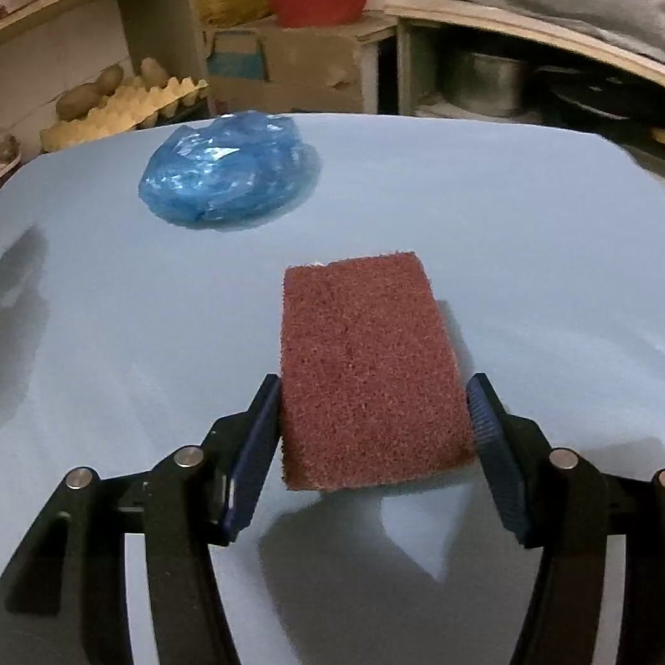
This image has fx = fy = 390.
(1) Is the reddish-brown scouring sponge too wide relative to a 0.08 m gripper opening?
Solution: no
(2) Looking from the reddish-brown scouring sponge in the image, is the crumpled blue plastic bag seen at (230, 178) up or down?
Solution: up
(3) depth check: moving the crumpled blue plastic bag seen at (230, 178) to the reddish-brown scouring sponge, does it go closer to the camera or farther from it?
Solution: closer
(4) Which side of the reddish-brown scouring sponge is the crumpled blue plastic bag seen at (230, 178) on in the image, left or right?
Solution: left
